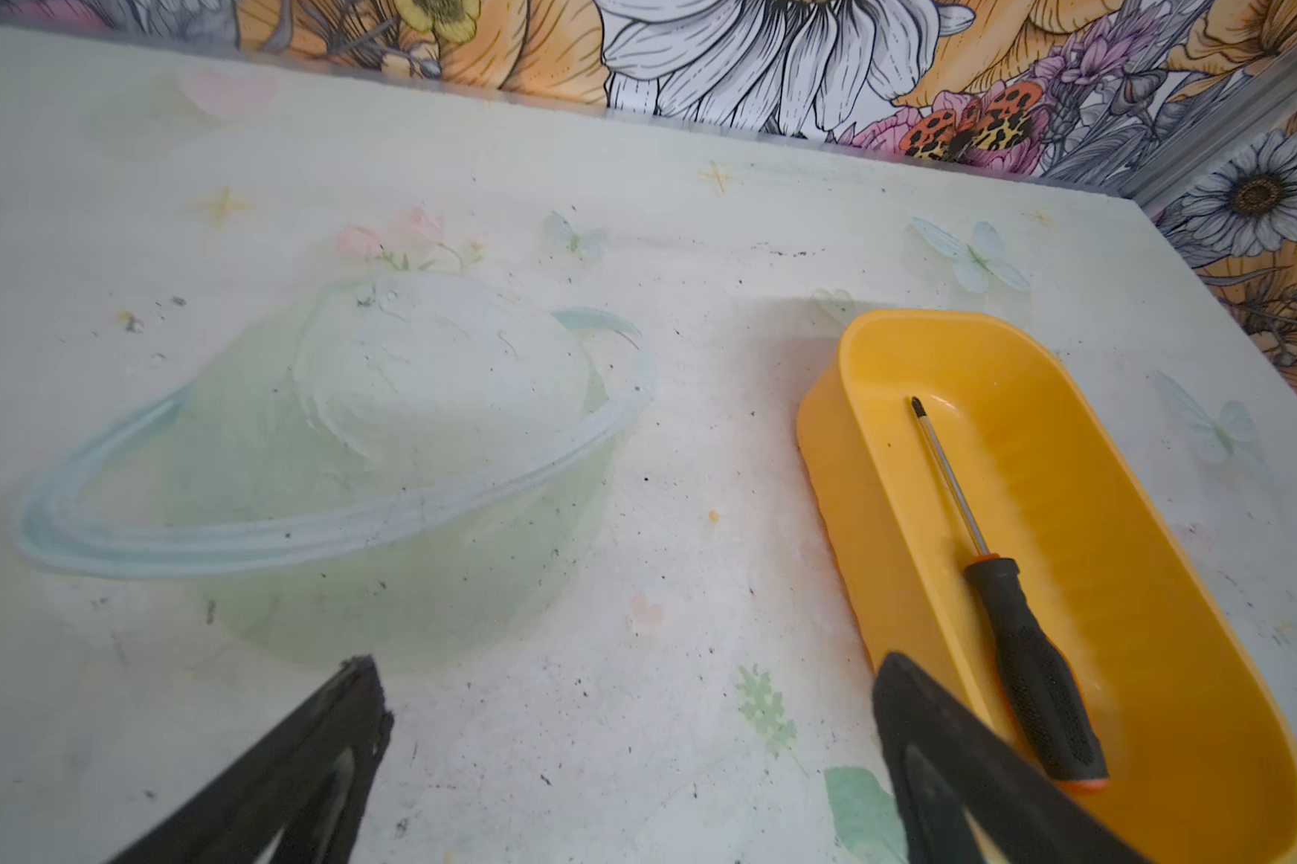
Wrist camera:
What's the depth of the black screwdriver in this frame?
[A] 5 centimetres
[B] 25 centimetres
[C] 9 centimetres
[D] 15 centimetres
B
